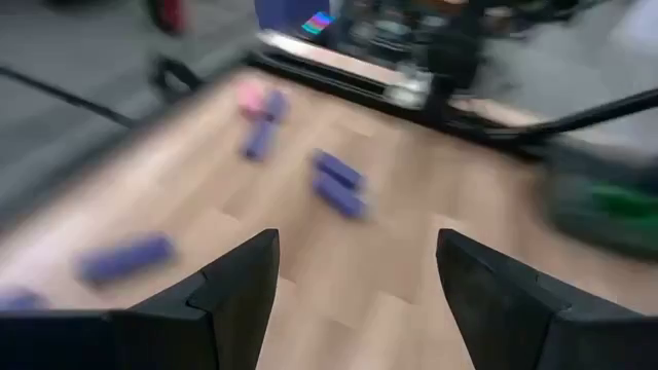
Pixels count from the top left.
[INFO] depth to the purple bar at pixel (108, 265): 30 cm.
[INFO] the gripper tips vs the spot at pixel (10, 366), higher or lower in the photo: Higher.
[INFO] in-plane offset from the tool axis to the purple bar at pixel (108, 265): Left: 22 cm, then down: 12 cm.
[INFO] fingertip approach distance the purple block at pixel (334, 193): 29 cm.
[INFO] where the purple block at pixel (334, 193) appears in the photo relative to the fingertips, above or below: Above.
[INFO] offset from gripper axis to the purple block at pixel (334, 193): Left: 1 cm, then down: 9 cm.
